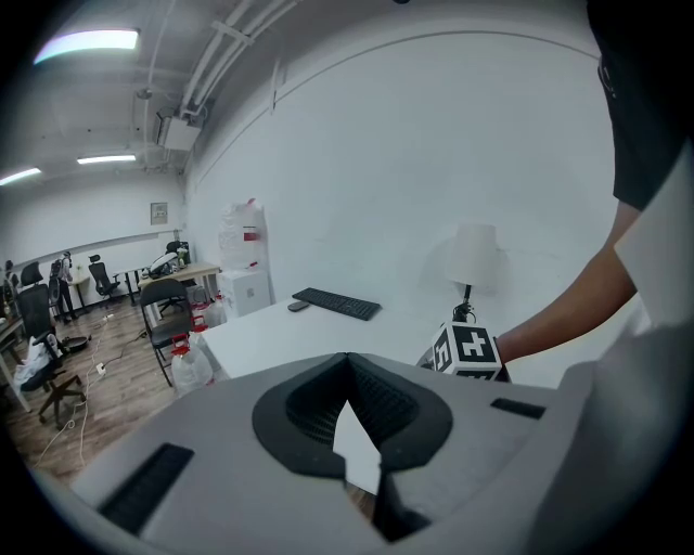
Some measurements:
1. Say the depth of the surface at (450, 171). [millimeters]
About 477 millimeters
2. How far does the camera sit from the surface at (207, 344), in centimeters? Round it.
About 43 centimeters
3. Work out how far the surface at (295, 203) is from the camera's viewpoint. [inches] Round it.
About 36 inches
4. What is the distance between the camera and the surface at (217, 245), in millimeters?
About 1805 millimeters
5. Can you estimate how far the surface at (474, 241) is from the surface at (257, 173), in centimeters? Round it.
About 144 centimeters
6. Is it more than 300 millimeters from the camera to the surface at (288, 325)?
Yes
